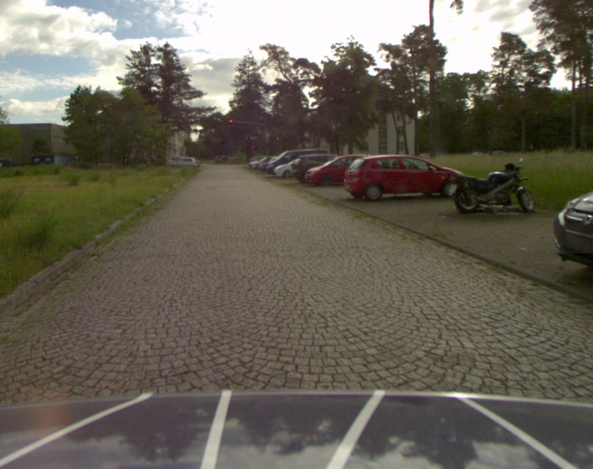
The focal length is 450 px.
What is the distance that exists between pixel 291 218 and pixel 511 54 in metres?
83.3

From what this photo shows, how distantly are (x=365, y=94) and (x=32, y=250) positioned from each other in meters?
65.9

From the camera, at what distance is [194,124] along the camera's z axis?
71.6m

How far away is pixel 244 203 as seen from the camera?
49.0 ft

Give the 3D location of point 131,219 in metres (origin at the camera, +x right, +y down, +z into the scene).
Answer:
(-4.33, -0.36, 11.34)

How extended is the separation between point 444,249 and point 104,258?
231 inches

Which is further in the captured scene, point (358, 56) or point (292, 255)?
point (358, 56)

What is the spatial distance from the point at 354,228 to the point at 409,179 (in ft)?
17.7

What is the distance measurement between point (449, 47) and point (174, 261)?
61.8 m

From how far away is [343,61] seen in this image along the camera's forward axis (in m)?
67.1

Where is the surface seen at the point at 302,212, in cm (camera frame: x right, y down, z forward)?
(9, -65, 1289)

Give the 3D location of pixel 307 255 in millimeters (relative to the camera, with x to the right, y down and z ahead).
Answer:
(117, 319, 7580)

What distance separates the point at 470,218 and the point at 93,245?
28.8 ft

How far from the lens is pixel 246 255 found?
761 cm

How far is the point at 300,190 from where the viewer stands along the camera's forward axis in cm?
2129

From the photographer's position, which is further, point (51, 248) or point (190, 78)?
point (190, 78)

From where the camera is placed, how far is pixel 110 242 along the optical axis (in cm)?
895

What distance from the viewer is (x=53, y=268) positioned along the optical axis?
611cm

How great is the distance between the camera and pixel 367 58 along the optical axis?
68008 millimetres

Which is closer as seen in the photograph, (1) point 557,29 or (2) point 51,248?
(2) point 51,248

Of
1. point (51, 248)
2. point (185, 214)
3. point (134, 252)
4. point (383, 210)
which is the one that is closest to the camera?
point (51, 248)

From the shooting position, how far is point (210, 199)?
16.4 metres

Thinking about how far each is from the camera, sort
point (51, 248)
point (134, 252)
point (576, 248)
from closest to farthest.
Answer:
point (576, 248)
point (51, 248)
point (134, 252)
